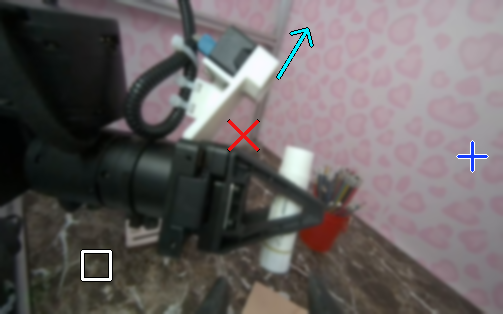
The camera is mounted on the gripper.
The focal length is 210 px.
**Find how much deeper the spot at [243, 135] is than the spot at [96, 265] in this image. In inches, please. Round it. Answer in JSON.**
{"estimate_in": 23}

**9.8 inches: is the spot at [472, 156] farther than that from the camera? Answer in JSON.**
{"estimate": true}

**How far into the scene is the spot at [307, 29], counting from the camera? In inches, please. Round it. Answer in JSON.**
{"estimate_in": 28}

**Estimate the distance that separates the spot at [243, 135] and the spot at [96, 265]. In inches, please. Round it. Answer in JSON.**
{"estimate_in": 27}

